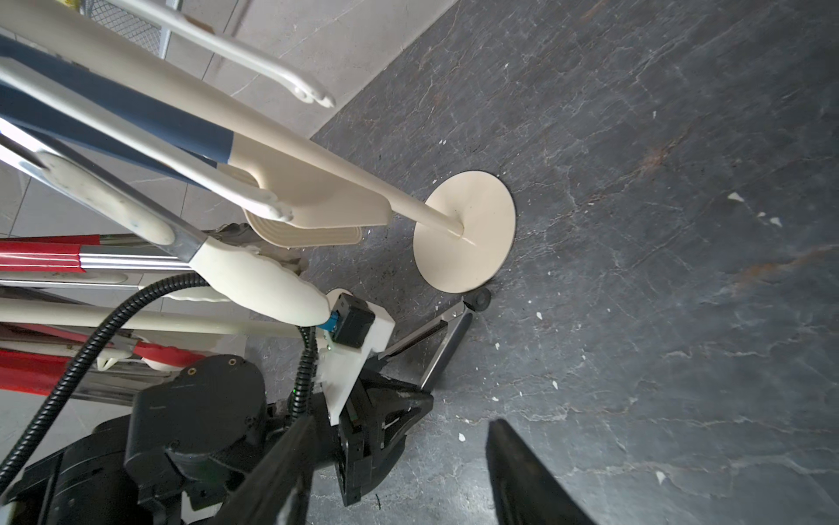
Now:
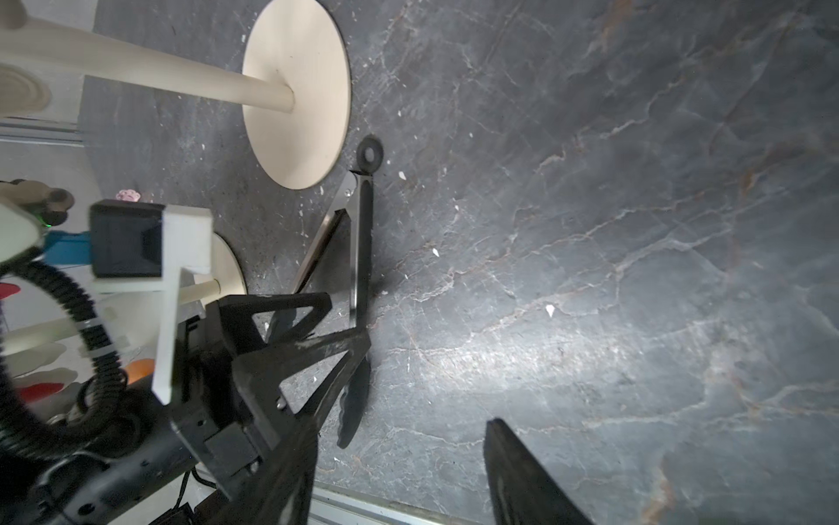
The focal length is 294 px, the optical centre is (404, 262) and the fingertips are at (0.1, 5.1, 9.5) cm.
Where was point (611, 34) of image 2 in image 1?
[740, 288]
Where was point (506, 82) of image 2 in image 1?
[646, 286]
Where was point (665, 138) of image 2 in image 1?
[784, 376]
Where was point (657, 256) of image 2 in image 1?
[774, 468]
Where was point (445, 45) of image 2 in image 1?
[599, 245]
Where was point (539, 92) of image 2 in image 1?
[674, 303]
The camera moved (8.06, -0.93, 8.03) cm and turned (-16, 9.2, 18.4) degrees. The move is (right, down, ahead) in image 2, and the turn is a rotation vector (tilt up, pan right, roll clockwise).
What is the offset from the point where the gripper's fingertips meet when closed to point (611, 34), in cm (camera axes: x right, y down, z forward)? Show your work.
Same point in image 1: (740, 288)
Lens distortion: small, but non-square pixels can throw off triangulation
Estimated depth ≈ 13.7 cm
Right of the camera ≈ 9.7 cm
Down from the camera ≈ -9.9 cm
Offset = (right, down, depth) - fingertips = (9.7, -9.9, 13.7) - (0.1, 5.1, 9.5) = (9.6, -15.0, 4.2) cm
Would the fingertips close on that exact spot? no
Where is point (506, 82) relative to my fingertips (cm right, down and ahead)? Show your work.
Same point in image 1: (646, 286)
Lens distortion: small
With the camera's turn undone = (646, 286) rotated by (16, -9.2, -18.4) degrees = (568, 140)
Disparity in x = 568 - 506 = 62 px
Pixels from centre = 568 - 404 = 164 px
Depth = (focal length * move right - pixels from centre * move ahead) / disparity = (294 * 8.06 - 164 * 8.03) / 62 = (2369.64 - 1316.92) / 62 = 1052.72 / 62 = 17.0 cm
Right of the camera ≈ 5.9 cm
Down from the camera ≈ -9.8 cm
Offset = (right, down, depth) - fingertips = (5.9, -9.8, 17.0) - (0.1, 5.1, 9.5) = (5.8, -14.9, 7.5) cm
Would the fingertips close on that exact spot? no
